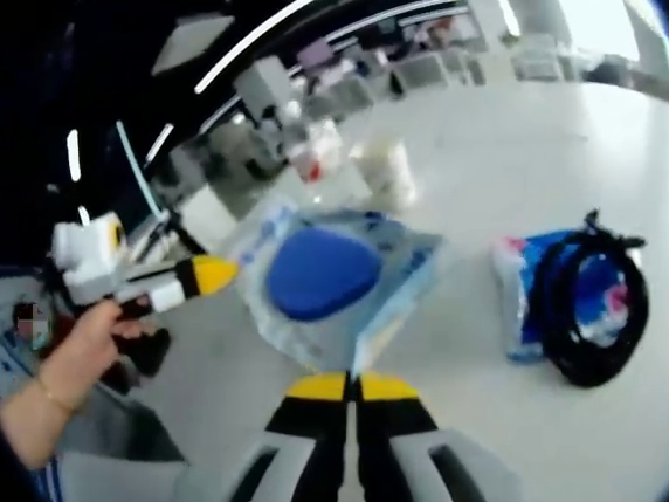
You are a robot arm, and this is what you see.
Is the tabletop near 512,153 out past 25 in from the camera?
No
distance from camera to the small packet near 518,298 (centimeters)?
13.0
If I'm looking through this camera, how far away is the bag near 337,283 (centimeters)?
15.8
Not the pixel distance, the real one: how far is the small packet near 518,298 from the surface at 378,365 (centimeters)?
11.5
